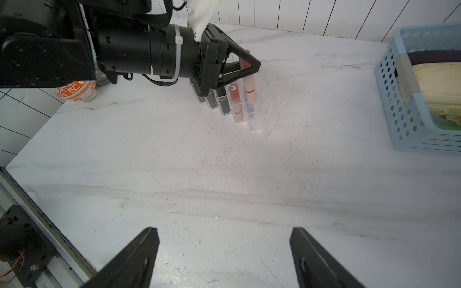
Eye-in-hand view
the light-blue basket at pixel (415, 134) forward separation from the jaw tips along the tool axis: 0.182 m
TCP lateral offset to the light-blue basket at pixel (415, 134): 0.311 m right
